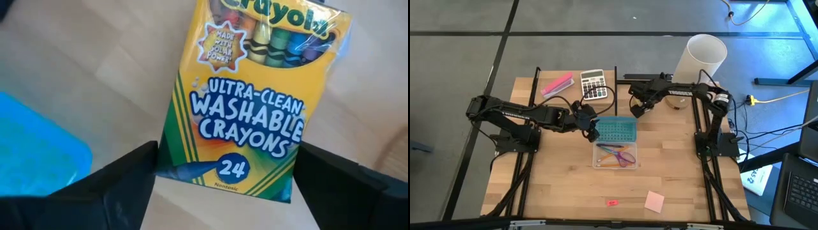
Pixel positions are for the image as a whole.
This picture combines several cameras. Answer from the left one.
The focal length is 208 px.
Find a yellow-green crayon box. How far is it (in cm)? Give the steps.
Position in the image: (255, 109)
Edge pixels: (178, 72), (314, 109)
Span in the image = √((314 − 178)² + (109 − 72)²) = 141 px
Actual span ≈ 6.2 cm
Distance from the camera = focal length × actual span / span in the image = 208 × 6.2 / 141 = 9.1 cm
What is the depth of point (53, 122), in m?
0.143
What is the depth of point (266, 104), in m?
0.089
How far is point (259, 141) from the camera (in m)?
0.090
